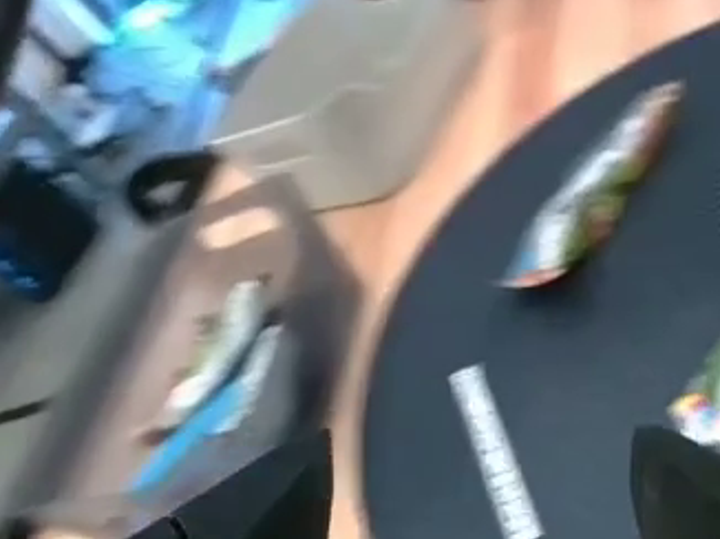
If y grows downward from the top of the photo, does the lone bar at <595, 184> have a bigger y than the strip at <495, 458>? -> no
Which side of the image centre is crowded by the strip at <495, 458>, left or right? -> right
